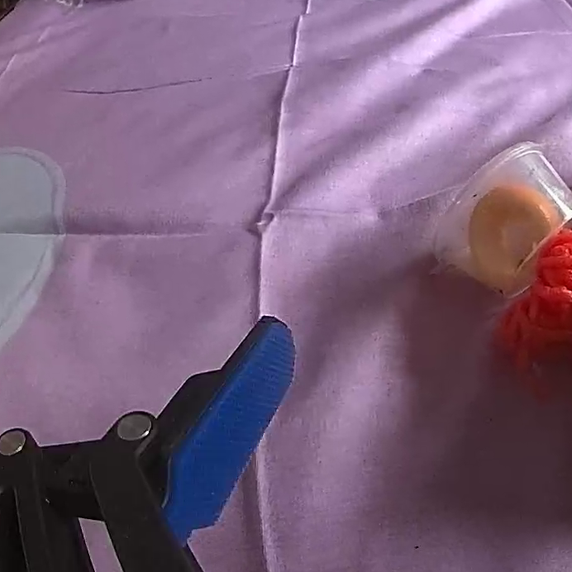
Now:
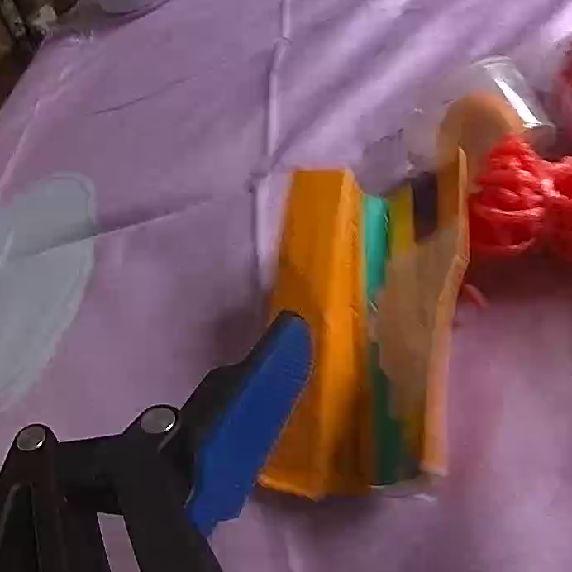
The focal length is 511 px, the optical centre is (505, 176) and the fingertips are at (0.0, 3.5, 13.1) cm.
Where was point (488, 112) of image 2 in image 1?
[529, 207]
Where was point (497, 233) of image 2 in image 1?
[558, 315]
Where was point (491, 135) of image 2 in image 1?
[531, 231]
